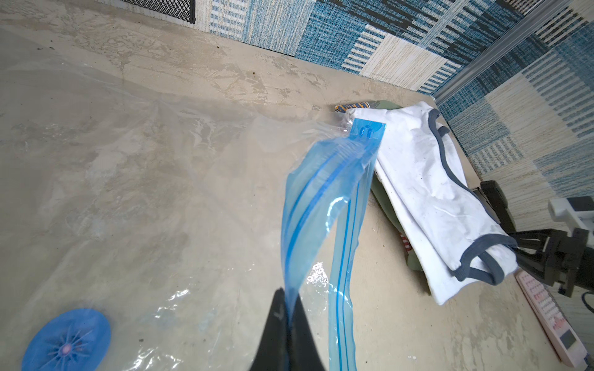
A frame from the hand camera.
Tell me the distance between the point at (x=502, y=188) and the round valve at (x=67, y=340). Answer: 88.7 centimeters
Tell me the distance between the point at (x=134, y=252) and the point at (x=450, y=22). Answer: 76.3 centimeters
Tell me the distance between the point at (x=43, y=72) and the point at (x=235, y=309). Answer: 35.8 centimeters
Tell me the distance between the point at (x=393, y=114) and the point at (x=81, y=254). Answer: 51.0 centimeters
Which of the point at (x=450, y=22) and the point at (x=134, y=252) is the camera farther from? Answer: the point at (x=450, y=22)
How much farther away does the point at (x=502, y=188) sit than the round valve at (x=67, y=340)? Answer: 40.5 centimeters
